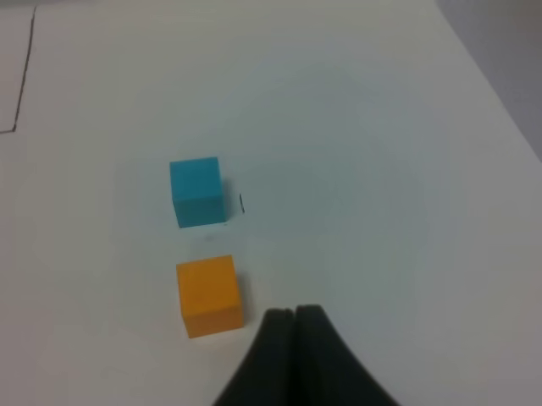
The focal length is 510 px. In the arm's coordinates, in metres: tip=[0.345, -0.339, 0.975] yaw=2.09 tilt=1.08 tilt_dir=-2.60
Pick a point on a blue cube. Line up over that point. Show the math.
Blue cube: at (196, 183)
Spot straight below the gripper: below the picture
Error right in the picture: about -0.072 m
Error up in the picture: about 0.219 m
Picture right, in the arm's axes = (cos(yaw), sin(yaw)) = (cos(2.09), sin(2.09)) = (-0.496, 0.868)
Picture up, in the arm's axes = (-sin(yaw), cos(yaw)) = (-0.868, -0.496)
Move = error right * picture right + error up * picture up = -0.072 * (-0.496, 0.868) + 0.219 * (-0.868, -0.496) = (-0.154, -0.171) m
Target = tip + move = (0.345, -0.339) + (-0.154, -0.171) = (0.191, -0.510) m
Length of the move = sqrt((-0.154)^2 + (-0.171)^2) = 0.230 m
Lined up before the move (within 0.02 m)? 0.230 >= 0.02, so no
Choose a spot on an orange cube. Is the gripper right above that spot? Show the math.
Orange cube: at (212, 309)
Spot straight below the gripper: below the picture
Error right in the picture: about -0.052 m
Error up in the picture: about 0.112 m
Picture right, in the arm's axes = (cos(yaw), sin(yaw)) = (cos(2.09), sin(2.09)) = (-0.496, 0.868)
Picture up, in the arm's axes = (-sin(yaw), cos(yaw)) = (-0.868, -0.496)
Move = error right * picture right + error up * picture up = -0.052 * (-0.496, 0.868) + 0.112 * (-0.868, -0.496) = (-0.071, -0.101) m
Target = tip + move = (0.345, -0.339) + (-0.071, -0.101) = (0.274, -0.440) m
Length of the move = sqrt((-0.071)^2 + (-0.101)^2) = 0.123 m
Lined up (within 0.02 m)? 0.123 >= 0.02, so no
